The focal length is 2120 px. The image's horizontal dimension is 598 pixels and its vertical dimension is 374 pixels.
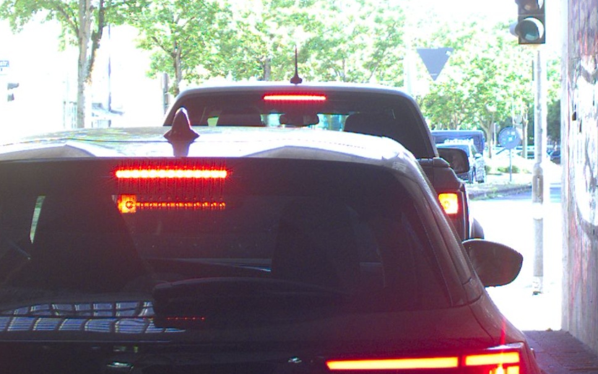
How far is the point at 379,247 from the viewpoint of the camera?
15.6 feet

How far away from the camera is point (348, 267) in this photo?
4576 millimetres

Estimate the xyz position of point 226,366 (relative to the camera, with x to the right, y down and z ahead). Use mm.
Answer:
(-143, 355, 4227)

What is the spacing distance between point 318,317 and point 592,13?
11062 millimetres

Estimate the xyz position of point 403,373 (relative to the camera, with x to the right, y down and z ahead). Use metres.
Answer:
(0.21, 0.38, 4.33)

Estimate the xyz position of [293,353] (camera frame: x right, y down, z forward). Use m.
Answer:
(-0.01, 0.34, 4.38)

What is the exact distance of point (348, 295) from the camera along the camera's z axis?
458 centimetres

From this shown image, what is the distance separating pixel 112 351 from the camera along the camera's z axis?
14.3 feet

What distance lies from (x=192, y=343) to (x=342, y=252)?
0.51m

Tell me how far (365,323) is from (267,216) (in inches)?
15.4

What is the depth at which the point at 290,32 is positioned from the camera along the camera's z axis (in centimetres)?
7912

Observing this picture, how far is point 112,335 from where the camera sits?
14.4ft

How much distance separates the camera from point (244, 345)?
4.39 metres

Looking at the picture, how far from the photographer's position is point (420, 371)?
4.35m

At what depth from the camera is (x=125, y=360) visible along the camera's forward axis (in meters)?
4.35
